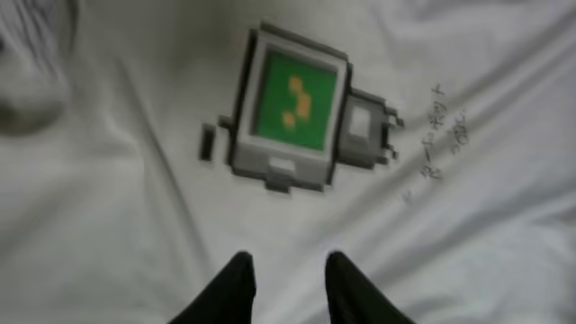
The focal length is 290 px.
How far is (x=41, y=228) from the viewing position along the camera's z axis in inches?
7.02

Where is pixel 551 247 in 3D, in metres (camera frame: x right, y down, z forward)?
(0.285, 0.094, 0.316)

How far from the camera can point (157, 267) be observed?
7.84 inches

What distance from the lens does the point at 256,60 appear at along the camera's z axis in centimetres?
20.4

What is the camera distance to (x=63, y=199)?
0.180 metres

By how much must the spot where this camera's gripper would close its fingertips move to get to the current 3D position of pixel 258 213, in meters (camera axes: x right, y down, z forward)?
(-0.022, 0.004, 0.120)

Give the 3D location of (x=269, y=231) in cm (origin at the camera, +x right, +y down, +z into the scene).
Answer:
(-1.6, 5.2, 22.0)

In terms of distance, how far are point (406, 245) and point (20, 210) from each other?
282mm

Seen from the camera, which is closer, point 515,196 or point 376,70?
point 376,70

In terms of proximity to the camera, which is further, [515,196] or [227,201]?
[515,196]

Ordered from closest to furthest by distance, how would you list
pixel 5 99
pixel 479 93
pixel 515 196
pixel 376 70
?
pixel 5 99, pixel 376 70, pixel 479 93, pixel 515 196

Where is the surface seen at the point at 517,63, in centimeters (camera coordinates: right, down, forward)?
(21.4, -9.3, 27.3)

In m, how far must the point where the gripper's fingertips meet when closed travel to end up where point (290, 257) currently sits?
0.138

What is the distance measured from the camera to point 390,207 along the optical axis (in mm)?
249

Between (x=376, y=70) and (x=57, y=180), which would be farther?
(x=376, y=70)

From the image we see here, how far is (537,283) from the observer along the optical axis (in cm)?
31.6

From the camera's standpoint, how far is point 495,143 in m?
0.276

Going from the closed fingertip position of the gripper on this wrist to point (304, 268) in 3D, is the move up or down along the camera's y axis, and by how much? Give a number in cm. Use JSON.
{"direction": "down", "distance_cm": 5.1}

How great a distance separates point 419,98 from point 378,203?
0.096 metres

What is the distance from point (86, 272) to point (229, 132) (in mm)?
130

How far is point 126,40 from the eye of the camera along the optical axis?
0.180 m

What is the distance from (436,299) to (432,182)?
115 millimetres

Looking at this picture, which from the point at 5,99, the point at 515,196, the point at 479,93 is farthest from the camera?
the point at 515,196

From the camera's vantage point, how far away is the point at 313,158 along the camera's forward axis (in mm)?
224

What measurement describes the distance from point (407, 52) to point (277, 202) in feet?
0.526

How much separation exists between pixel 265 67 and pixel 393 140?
12.1 cm

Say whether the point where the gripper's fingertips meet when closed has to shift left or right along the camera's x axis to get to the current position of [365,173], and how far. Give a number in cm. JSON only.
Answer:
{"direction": "right", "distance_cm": 6.3}
